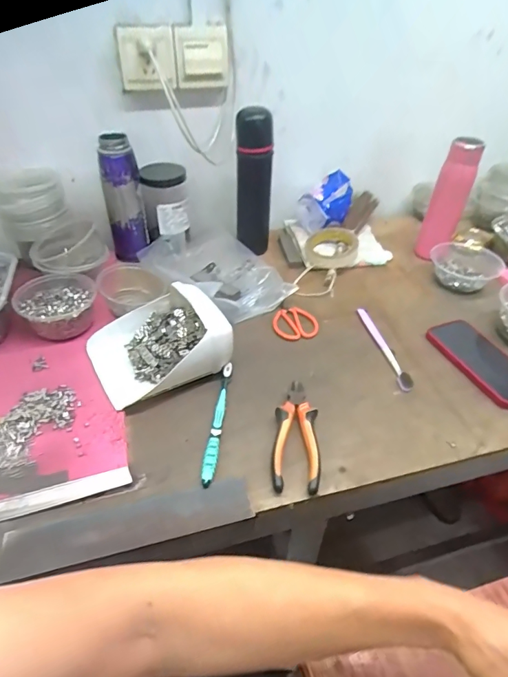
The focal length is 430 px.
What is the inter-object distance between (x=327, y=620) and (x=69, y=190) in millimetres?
832

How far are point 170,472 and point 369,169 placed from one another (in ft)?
2.851

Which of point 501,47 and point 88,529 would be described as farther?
point 501,47

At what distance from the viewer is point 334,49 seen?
32.19 inches

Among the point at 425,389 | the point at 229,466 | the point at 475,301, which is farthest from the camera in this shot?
the point at 475,301

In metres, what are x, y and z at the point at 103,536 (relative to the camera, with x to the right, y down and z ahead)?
(-0.150, 0.197, 0.425)

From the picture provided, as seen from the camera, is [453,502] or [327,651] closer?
[327,651]

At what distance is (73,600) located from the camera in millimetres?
263

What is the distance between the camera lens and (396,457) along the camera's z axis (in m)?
0.515

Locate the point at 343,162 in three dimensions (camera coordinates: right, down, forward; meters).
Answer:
(0.213, -0.419, 1.011)

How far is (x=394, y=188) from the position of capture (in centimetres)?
105.6

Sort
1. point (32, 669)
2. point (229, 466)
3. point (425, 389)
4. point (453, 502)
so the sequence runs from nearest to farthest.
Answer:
point (32, 669), point (229, 466), point (425, 389), point (453, 502)

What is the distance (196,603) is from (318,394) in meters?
0.327

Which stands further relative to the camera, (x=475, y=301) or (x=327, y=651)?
(x=475, y=301)

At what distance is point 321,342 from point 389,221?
1.404 ft

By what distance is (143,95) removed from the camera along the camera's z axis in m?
0.759

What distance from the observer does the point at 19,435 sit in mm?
506

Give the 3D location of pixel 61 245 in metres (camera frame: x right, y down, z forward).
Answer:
(-0.322, -0.156, 0.713)

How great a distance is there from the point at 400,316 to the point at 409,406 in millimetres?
191

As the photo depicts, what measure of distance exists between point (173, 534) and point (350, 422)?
0.821 ft

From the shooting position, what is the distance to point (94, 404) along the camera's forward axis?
1.795ft

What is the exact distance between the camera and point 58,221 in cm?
70.7

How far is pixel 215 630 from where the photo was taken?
28.4 cm
